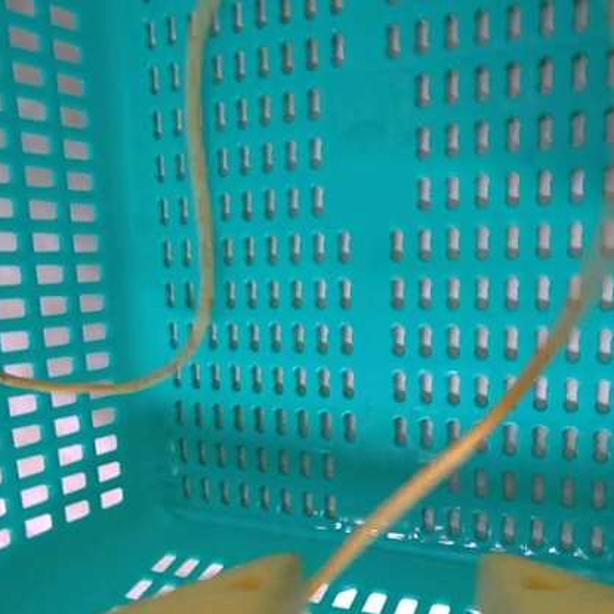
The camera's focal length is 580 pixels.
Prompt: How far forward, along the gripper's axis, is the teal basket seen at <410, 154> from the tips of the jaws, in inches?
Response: Still 5 in.

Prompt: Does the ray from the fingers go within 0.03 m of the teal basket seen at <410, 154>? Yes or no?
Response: No.

